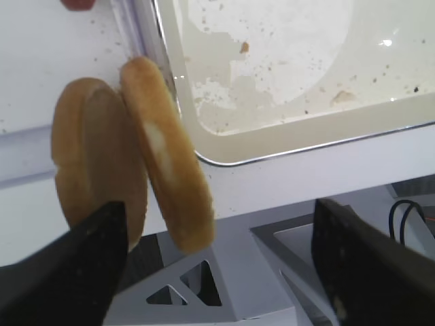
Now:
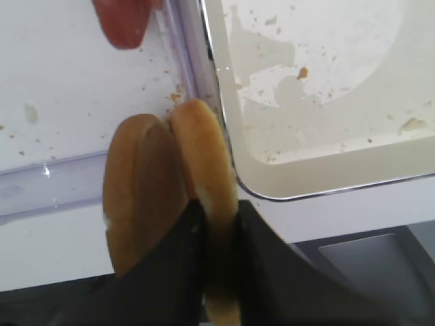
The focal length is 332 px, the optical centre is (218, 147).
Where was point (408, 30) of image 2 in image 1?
[333, 10]
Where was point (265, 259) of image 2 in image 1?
on the gripper
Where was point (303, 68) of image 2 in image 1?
[244, 43]
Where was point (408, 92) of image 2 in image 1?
[336, 66]
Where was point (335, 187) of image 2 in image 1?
[276, 152]
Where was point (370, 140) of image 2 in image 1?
[306, 112]
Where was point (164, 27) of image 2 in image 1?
[115, 1]
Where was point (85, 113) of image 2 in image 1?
[36, 83]
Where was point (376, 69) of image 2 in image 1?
[308, 45]
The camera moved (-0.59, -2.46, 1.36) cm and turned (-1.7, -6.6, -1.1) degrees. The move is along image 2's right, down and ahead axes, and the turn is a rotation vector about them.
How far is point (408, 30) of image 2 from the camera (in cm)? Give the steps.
Match in image 1: (333, 10)
Lens distortion: small
Without the rotation = (333, 10) rotated by (1.7, 6.6, 1.1) degrees = (383, -6)
Disparity in y = -6 - 30 = -36 px
Pixels from centre = -6 - 147 = -153 px
Depth = (focal length × move down - pixels from centre × move ahead) / disparity = (332 × (-2.46) - (-153) × 1.36) / (-36) = (-816.72 - (-208.08)) / (-36) = -608.64 / (-36) = 16.9 cm
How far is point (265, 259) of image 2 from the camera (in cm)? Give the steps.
Match in image 1: it moves with the camera, so can't triangulate
Depth by eye ≈ 7.8 cm
